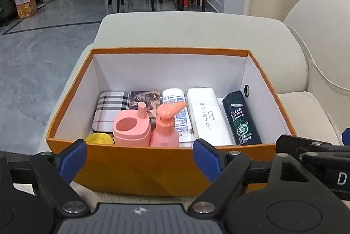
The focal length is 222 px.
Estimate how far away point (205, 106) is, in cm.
38.9
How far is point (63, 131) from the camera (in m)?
0.275
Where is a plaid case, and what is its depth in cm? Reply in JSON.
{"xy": [109, 107], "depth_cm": 40.5}
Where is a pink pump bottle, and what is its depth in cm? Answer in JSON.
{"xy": [165, 129], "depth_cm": 27.9}
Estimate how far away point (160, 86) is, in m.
0.420
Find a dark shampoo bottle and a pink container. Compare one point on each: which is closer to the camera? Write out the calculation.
Dark shampoo bottle: at (242, 119), depth ≈ 35.6 cm
Pink container: at (131, 131), depth ≈ 29.1 cm
Comparison: 29.1 < 35.6
Answer: pink container
